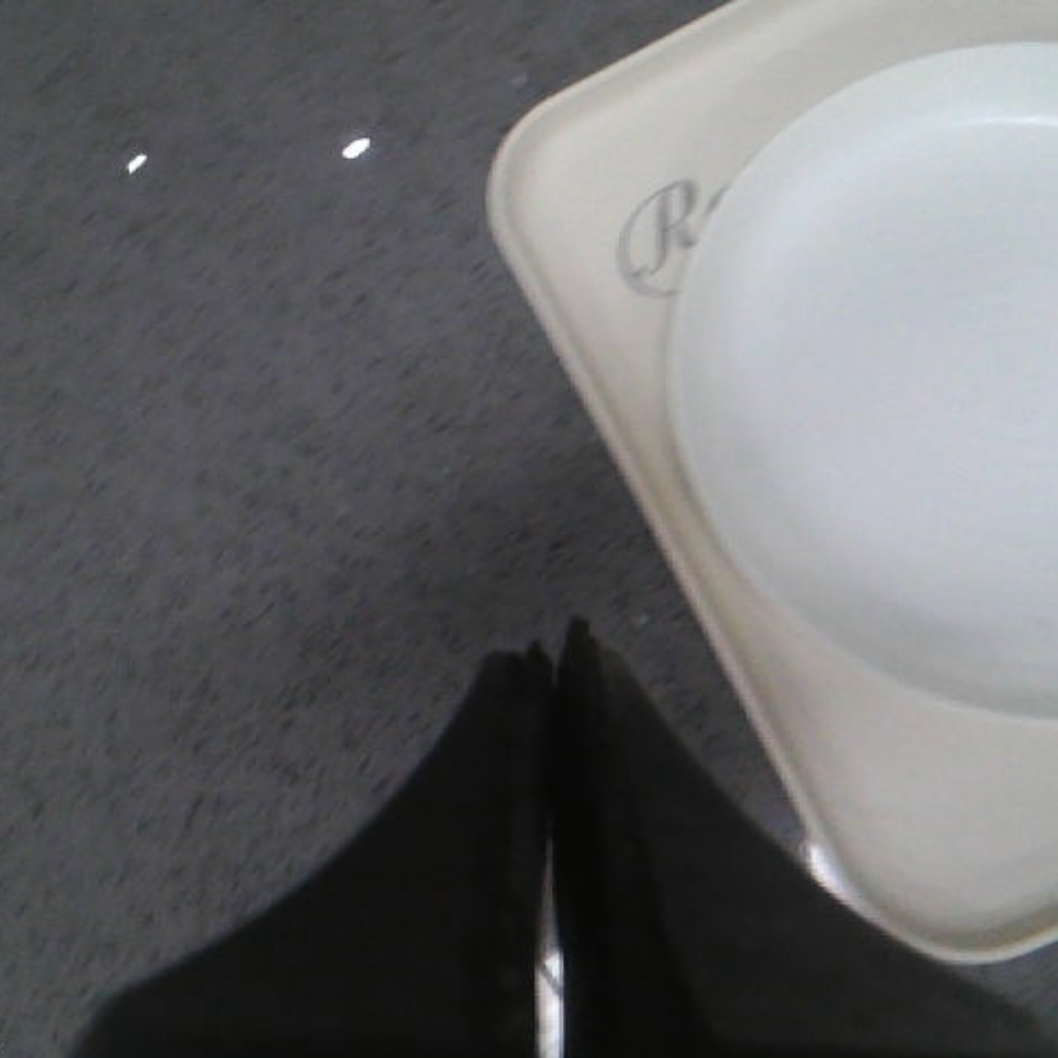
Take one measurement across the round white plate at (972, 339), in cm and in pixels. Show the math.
Real size ≈ 17.7 cm
Edge pixels: (970, 50), (970, 700)
Size in pixels = 700 - 50 = 650 px
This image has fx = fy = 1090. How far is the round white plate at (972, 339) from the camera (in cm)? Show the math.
Depth = focal length * real size / size in pixels = 1090 * 17.7 / 650 = 29.7 cm
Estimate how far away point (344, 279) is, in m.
0.347
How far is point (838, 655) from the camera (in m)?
0.298
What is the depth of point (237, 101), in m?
0.365
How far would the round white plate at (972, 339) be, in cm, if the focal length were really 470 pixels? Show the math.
Depth = focal length * real size / size in pixels = 470 * 17.7 / 650 = 12.8 cm
